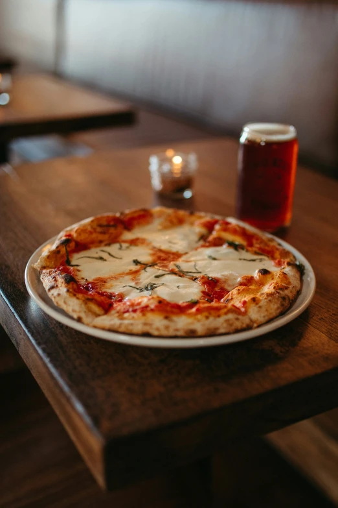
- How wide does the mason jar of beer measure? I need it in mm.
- approximately 74mm
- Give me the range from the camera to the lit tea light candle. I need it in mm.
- approximately 1212mm
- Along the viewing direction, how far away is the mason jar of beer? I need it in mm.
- approximately 1070mm
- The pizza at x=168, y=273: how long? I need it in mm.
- approximately 288mm
